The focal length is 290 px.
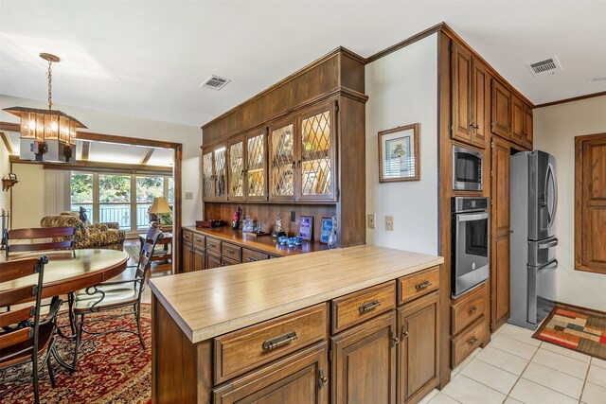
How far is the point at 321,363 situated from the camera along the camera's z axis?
4.09ft

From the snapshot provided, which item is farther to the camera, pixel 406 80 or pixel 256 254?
pixel 256 254

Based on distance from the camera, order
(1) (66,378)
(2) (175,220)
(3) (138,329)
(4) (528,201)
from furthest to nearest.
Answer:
1. (2) (175,220)
2. (4) (528,201)
3. (3) (138,329)
4. (1) (66,378)

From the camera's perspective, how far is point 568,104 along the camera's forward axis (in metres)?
3.38

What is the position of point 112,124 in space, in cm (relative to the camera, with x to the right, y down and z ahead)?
(-262, -107, 396)

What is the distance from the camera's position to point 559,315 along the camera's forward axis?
326 centimetres

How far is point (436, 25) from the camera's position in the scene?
1.93m

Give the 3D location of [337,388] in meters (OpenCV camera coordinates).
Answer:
(0.16, 0.85, 1.31)

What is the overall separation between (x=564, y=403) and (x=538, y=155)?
214 centimetres

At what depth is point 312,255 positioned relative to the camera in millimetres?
2021

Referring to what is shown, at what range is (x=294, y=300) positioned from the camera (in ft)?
3.82

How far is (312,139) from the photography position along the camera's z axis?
252 centimetres

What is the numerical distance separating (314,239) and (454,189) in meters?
1.35

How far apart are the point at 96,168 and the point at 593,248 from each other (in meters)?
10.9

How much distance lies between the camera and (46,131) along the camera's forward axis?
2.55 m

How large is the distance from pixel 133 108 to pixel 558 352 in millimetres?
5272

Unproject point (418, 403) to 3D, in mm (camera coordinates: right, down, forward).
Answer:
(724, 1269, 1812)

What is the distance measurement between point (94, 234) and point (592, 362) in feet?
25.5

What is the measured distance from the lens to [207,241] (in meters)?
3.53

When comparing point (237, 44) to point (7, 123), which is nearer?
point (237, 44)

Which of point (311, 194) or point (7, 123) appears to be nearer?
point (311, 194)

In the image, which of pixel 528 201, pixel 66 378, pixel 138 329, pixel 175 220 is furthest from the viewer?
pixel 175 220

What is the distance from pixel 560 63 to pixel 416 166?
174 cm
